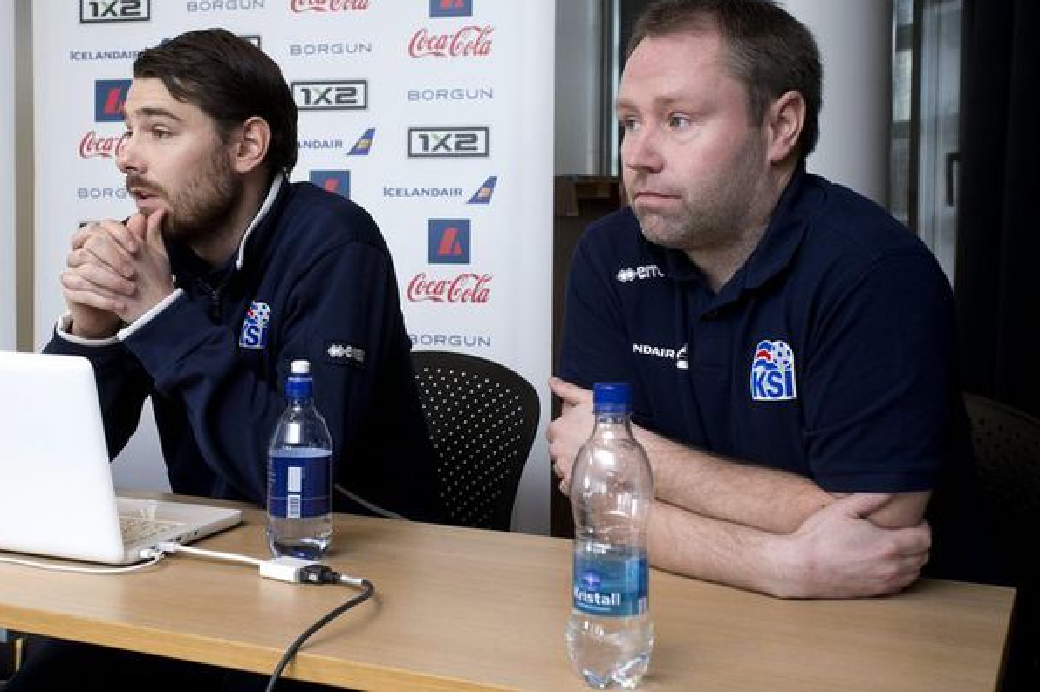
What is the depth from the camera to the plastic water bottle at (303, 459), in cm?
151.6
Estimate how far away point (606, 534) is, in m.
1.146
